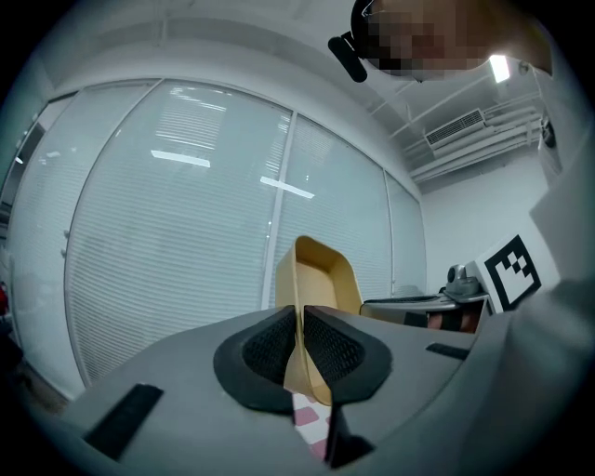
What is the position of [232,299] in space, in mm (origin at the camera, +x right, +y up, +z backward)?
(-269, -261, -527)

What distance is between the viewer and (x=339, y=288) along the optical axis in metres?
0.166

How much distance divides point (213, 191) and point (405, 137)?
2781 mm

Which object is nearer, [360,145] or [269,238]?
[269,238]

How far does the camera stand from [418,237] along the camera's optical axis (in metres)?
1.461

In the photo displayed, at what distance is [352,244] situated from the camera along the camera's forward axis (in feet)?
2.908

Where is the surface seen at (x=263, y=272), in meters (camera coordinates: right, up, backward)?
(-0.151, -0.158, -0.603)

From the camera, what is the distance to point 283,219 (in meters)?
0.690

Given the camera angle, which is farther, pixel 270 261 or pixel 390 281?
pixel 390 281

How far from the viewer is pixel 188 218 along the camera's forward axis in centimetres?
49.2

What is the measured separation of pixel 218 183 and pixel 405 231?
5.556 ft

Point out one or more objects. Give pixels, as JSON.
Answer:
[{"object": "container", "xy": [320, 274]}]

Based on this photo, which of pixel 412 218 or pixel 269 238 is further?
pixel 412 218

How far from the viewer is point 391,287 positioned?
1028 millimetres

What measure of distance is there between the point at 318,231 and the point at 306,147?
1.901 ft

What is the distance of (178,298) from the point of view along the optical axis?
0.431 metres

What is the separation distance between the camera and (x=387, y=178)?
129.4 centimetres

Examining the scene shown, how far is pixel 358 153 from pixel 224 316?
152.7 centimetres
